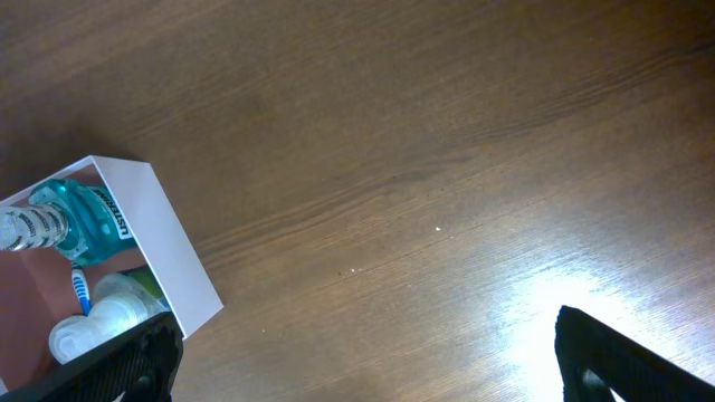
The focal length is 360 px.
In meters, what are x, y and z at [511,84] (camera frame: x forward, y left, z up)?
(0.411, -0.179, 0.132)

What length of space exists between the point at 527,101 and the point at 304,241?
0.302 m

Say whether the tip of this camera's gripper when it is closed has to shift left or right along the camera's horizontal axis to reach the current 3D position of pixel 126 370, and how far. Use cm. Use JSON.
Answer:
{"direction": "left", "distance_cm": 4.7}

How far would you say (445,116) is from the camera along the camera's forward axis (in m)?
0.413

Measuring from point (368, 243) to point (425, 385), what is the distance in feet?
0.590

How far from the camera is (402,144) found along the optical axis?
41.5 cm

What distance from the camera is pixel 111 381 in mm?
70

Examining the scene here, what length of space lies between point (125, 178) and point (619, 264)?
0.544 meters

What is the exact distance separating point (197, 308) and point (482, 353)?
12.68 inches

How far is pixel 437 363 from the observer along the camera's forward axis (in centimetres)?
42.1

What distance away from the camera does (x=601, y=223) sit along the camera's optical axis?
41.2 cm

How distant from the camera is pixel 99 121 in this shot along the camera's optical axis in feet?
1.386

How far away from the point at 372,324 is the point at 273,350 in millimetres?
121

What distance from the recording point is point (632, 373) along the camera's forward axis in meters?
0.067

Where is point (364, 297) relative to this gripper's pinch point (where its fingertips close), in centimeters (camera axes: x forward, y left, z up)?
(32.6, -1.3, -7.8)

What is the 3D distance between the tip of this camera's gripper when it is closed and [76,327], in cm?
30.5

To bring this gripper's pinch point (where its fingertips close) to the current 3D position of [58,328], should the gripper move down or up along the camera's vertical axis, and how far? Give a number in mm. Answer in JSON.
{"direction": "down", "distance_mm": 70}

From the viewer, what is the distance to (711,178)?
0.408 m

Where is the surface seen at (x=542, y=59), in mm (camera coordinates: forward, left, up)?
(409, -214, 160)

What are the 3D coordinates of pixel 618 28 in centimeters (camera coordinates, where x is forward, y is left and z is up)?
(40.6, -29.9, 19.4)

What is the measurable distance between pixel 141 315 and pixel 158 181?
166 mm

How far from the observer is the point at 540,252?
0.414 m
